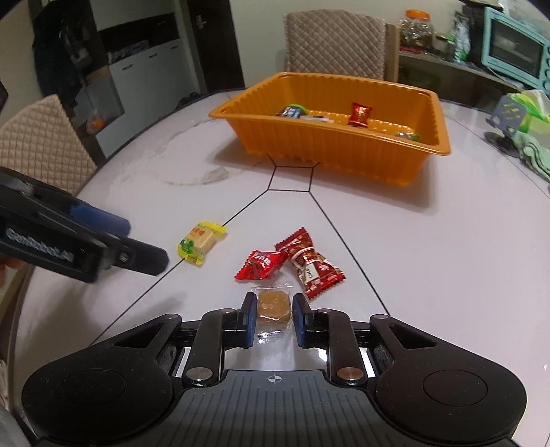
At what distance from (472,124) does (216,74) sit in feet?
10.107

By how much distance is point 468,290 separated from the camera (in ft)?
0.555

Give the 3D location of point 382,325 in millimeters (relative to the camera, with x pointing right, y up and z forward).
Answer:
(37, -31, 81)

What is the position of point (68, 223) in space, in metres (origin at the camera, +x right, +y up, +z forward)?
(-0.097, 0.007, 0.091)

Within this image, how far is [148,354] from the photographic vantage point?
0.061 metres

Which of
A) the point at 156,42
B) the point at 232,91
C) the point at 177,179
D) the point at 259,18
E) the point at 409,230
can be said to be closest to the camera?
the point at 409,230

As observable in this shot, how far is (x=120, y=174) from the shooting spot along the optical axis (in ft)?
1.170

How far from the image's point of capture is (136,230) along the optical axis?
262 millimetres

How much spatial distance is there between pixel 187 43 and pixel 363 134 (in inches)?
124.64

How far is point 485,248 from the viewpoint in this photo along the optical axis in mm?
191

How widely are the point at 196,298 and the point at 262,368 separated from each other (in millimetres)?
79

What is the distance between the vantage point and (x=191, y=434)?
37mm

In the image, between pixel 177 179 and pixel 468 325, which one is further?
pixel 177 179

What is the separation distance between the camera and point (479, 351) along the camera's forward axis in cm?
13.5

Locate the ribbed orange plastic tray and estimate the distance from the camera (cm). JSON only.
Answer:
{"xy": [330, 151], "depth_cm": 27.0}

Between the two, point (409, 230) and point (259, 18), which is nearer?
point (409, 230)

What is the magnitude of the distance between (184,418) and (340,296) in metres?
0.161

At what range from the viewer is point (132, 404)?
0.134ft
